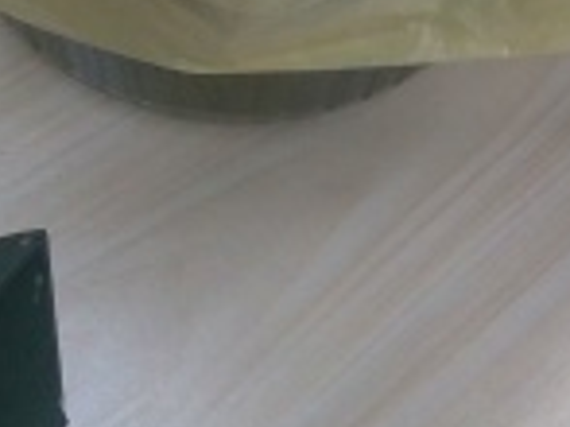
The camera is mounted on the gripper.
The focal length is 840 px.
* **depth at the point at (521, 335) (cm):** 22.4
* **depth at the point at (568, 238) (cm):** 23.6
* **depth at the point at (273, 95) (cm):** 22.9
* **depth at the point at (168, 184) (cm):** 22.8
* **depth at the point at (378, 362) (cm):** 21.7
* **depth at the point at (490, 320) (cm):** 22.4
